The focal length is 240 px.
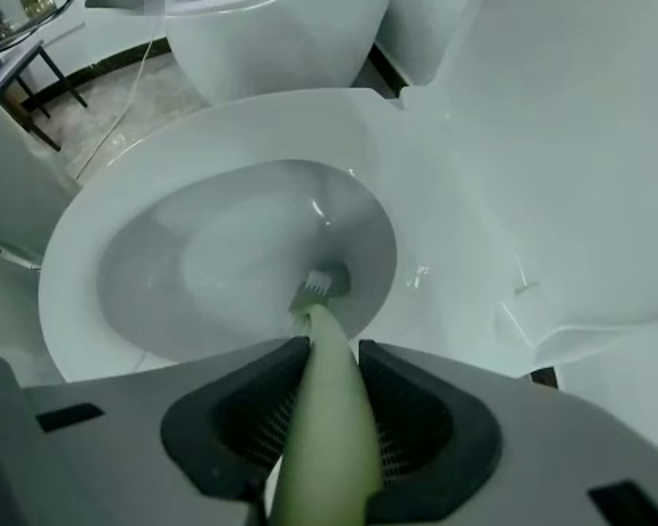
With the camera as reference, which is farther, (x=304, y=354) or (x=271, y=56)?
(x=271, y=56)

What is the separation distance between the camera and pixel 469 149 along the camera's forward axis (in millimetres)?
235

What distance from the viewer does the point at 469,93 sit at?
20.9cm

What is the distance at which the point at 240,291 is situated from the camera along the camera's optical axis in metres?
0.39

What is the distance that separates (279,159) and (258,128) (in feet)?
0.13

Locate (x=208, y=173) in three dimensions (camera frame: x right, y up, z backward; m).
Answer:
(-0.128, 0.092, -0.229)

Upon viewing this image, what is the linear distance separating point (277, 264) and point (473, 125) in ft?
1.14

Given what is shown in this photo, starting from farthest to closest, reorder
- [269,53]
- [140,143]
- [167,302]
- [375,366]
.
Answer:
[269,53] > [167,302] > [140,143] > [375,366]

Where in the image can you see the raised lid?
(652, 88)

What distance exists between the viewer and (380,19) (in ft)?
1.52

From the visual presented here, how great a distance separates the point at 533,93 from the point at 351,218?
0.26 metres

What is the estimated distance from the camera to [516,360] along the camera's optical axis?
7.77 inches

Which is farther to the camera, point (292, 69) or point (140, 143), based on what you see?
point (292, 69)

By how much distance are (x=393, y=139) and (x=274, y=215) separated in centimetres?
20.4

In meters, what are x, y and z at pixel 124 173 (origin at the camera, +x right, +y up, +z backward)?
(-0.219, 0.087, -0.201)

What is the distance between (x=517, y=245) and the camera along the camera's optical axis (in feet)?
0.69

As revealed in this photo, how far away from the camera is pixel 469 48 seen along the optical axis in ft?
0.60

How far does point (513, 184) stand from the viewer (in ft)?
0.66
